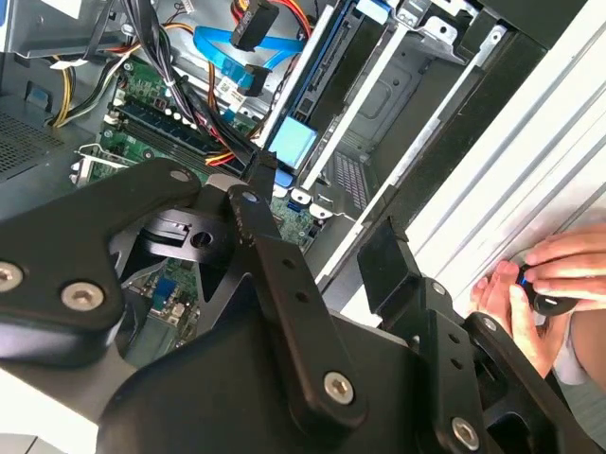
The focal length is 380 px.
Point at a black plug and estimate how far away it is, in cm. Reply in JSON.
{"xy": [253, 26], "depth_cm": 17.4}
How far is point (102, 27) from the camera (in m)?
0.263
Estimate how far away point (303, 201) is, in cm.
24.1
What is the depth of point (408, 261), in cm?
12.7
